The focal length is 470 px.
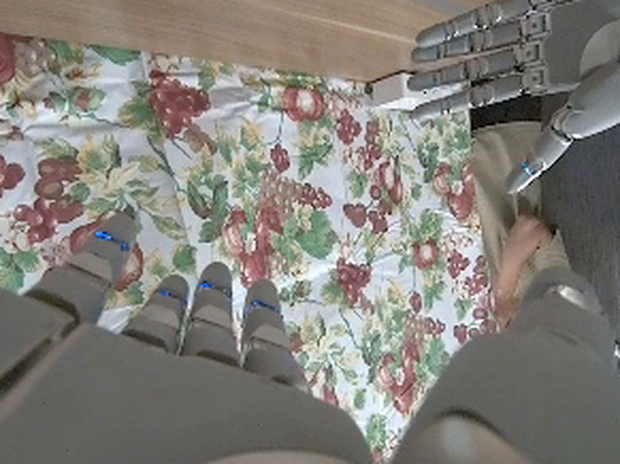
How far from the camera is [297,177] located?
777mm

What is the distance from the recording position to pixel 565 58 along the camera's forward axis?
15.86 inches

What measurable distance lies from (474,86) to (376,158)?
0.48 metres

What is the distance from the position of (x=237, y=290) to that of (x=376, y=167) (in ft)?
1.27

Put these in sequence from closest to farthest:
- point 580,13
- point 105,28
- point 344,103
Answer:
point 580,13, point 105,28, point 344,103

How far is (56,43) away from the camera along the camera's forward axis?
53.5 cm

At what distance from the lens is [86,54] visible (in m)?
0.55

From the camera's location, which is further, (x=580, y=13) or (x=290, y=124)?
(x=290, y=124)

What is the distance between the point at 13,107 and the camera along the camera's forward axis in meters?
0.50

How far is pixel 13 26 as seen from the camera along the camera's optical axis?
0.47m

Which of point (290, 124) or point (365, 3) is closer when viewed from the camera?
point (365, 3)

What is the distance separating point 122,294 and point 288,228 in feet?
0.93

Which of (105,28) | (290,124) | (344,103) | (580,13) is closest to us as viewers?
(580,13)

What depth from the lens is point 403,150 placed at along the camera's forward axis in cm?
98.8

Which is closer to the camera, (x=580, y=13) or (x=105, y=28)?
(x=580, y=13)

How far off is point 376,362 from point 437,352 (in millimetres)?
209

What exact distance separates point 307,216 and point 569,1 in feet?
1.55

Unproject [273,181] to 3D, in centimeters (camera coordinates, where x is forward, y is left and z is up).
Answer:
(73.9, 5.9, 7.2)

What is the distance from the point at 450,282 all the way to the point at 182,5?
0.80m

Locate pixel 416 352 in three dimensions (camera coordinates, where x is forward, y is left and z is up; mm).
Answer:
(966, -213, -227)

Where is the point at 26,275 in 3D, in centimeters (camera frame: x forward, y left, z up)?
(50.1, 31.2, -4.5)

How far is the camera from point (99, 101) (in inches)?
22.15

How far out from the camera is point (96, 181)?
0.56 m
